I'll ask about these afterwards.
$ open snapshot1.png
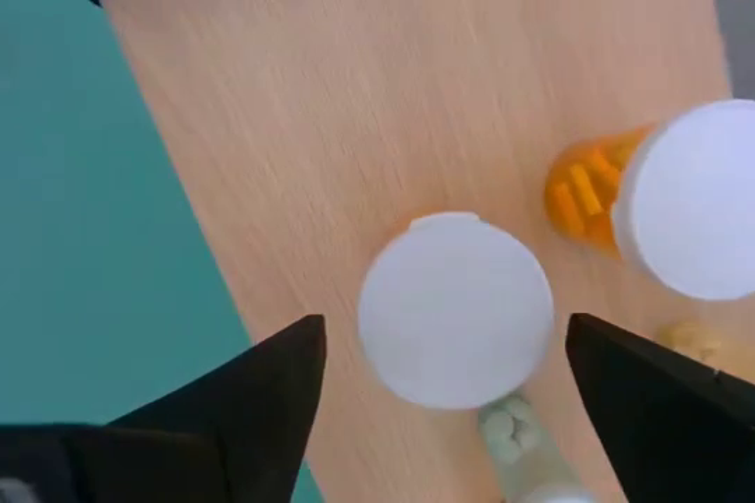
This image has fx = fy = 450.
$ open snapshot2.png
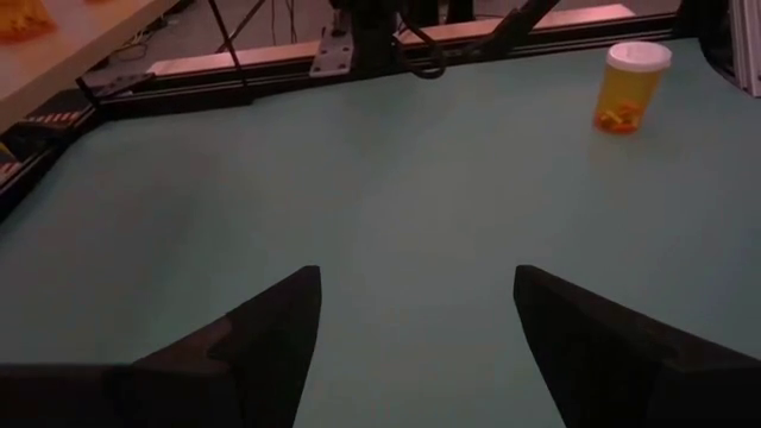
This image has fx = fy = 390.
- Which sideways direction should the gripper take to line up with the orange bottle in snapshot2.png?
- right
